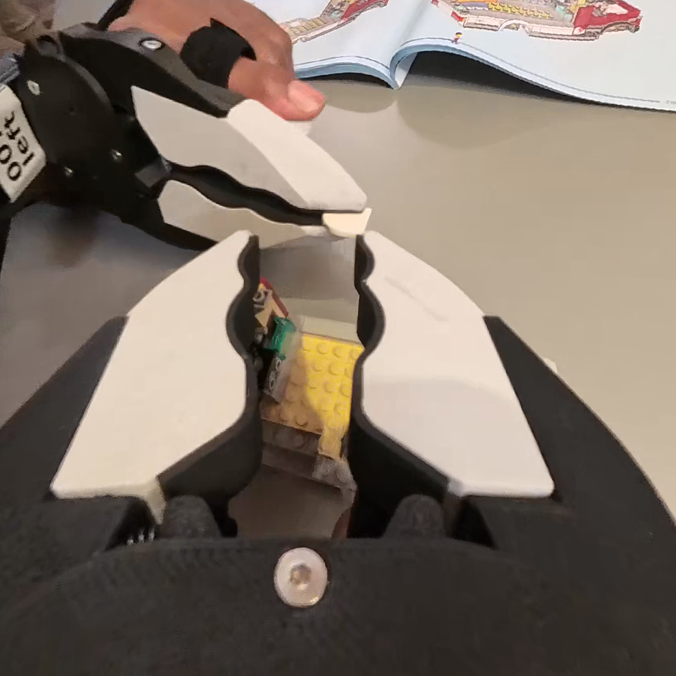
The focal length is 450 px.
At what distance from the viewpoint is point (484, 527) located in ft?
0.213

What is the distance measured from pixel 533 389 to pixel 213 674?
6.1 centimetres

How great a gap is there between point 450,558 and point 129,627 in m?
0.035

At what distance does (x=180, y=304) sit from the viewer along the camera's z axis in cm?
9.6

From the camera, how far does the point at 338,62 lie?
0.935 feet

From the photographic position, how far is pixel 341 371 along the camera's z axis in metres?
0.200

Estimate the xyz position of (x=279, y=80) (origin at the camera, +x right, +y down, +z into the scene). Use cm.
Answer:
(-2.2, -9.4, 14.9)

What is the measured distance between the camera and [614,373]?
0.647 ft

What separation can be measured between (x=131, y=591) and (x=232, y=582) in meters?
0.011

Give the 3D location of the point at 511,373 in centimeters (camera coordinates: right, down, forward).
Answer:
(3.1, 0.5, 8.4)

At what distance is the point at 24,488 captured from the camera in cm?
6.4

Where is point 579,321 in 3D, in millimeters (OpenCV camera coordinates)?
(106, -10, 208)

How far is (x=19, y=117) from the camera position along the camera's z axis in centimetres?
17.0

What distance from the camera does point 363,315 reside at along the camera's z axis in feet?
0.341

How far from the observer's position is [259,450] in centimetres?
8.4
